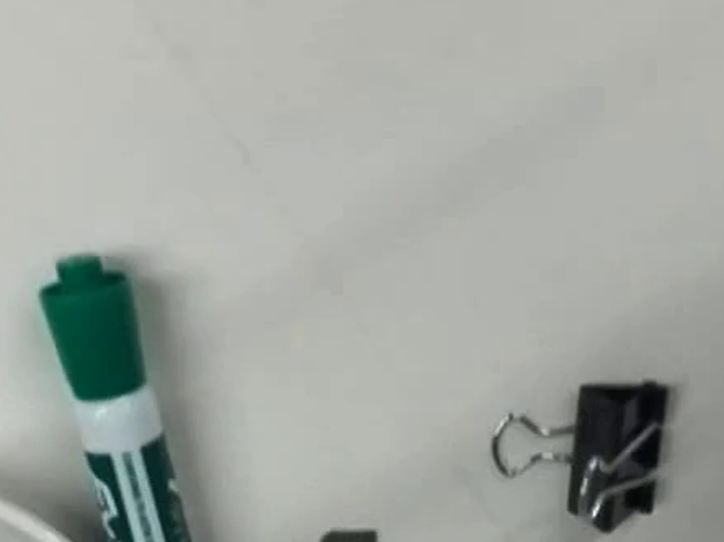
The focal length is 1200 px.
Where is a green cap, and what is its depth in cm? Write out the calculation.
Pixel: (85, 301)
Edges: (77, 255), (107, 399)
Size in pixels = √((107 − 77)² + (399 − 255)²) = 147 px
Actual size ≈ 3.0 cm
Distance from the camera = focal length × actual size ÷ size in pixels = 1200 × 3.0 ÷ 147 = 24.5 cm
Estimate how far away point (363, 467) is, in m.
0.280
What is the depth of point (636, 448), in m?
0.290
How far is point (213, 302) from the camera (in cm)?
25.8
